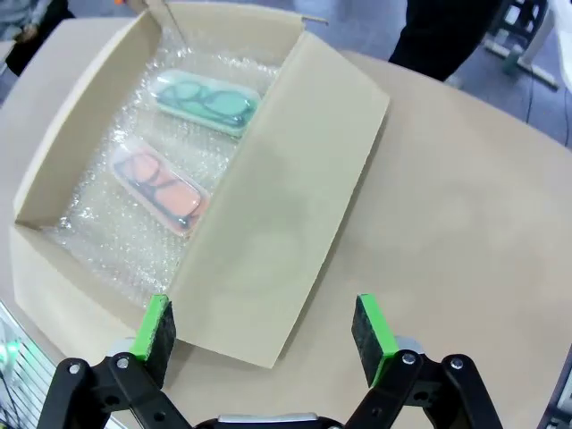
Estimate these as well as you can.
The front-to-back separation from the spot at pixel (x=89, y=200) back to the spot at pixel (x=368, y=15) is 102.8 centimetres.
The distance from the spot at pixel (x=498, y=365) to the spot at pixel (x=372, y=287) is 18.1 centimetres.
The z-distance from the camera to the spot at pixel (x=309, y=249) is 31.1 centimetres.
